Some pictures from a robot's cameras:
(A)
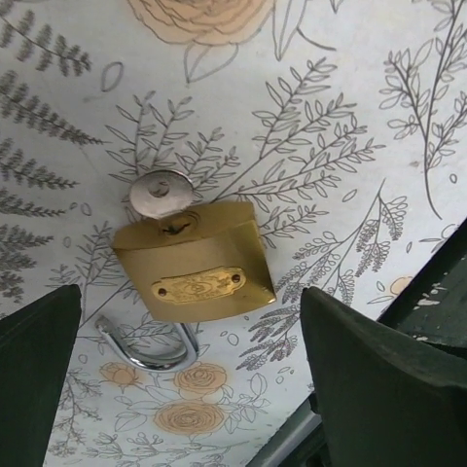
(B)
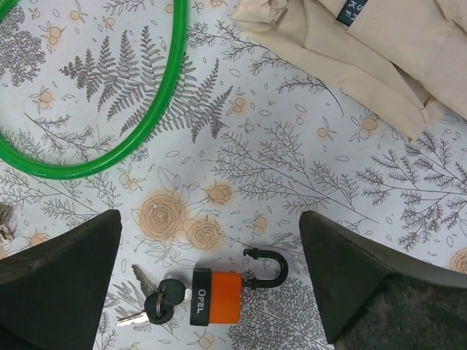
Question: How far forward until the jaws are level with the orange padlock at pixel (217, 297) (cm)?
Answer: approximately 1.0 cm

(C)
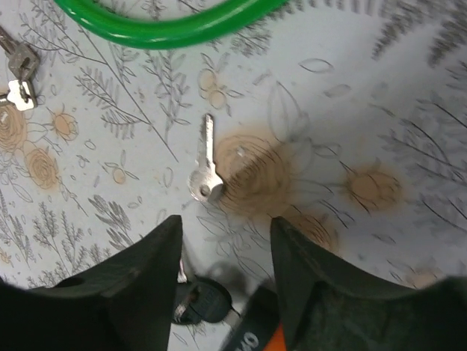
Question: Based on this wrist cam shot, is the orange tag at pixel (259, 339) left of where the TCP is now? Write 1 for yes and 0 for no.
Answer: 0

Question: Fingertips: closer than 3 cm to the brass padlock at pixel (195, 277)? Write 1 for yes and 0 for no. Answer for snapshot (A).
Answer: 1

